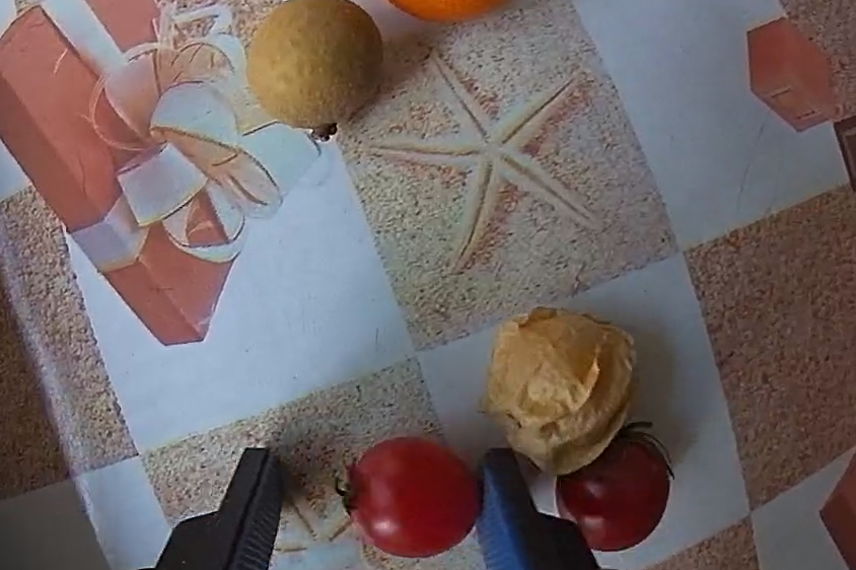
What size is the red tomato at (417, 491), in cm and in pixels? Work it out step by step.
True size: about 2.3 cm
Edges: (369, 540), (455, 454)
Size in pixels = sqrt((455 - 369)^2 + (540 - 454)^2) = 122 px
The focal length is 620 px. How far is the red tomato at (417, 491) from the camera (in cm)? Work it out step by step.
Depth = focal length * true size / size in pixels = 620 * 2.3 / 122 = 11.7 cm
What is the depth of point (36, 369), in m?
0.126
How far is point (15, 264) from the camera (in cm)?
12.6
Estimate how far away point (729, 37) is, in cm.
12.8
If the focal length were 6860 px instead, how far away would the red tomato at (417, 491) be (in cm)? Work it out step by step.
Depth = focal length * true size / size in pixels = 6860 * 2.3 / 122 = 129.3 cm
